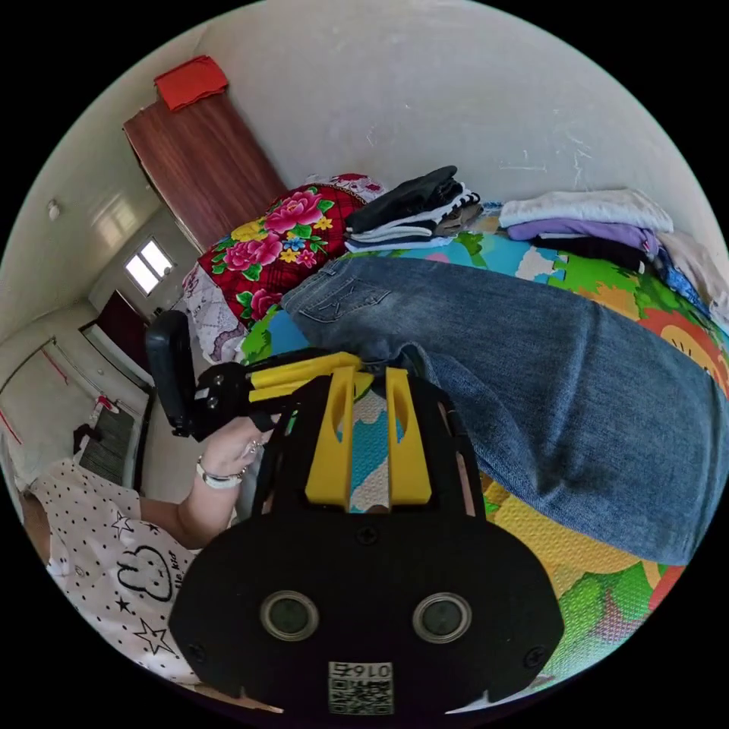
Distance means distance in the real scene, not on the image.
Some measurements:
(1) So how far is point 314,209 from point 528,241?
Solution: 85.3 centimetres.
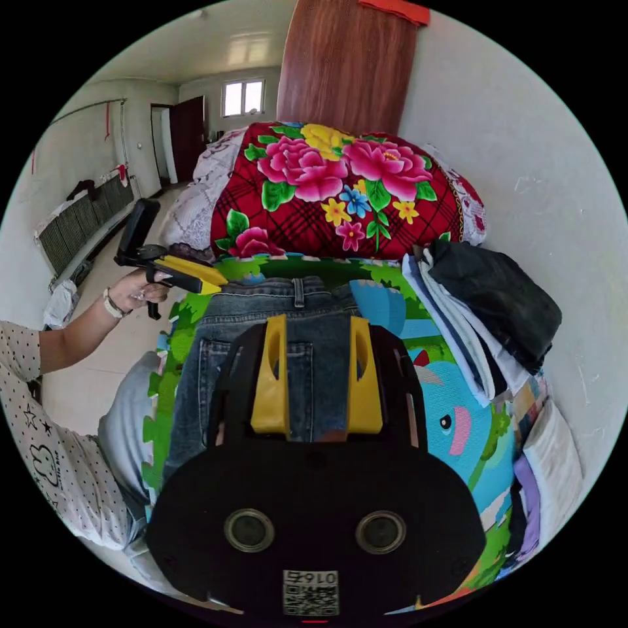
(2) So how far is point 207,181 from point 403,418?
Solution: 63.1 centimetres.
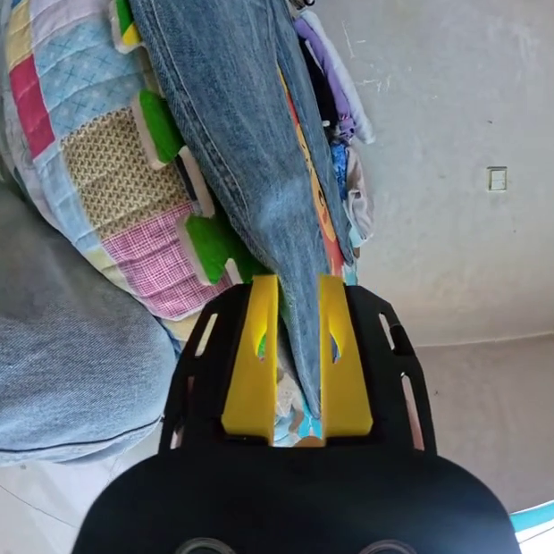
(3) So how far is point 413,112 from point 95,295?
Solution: 131.8 centimetres.
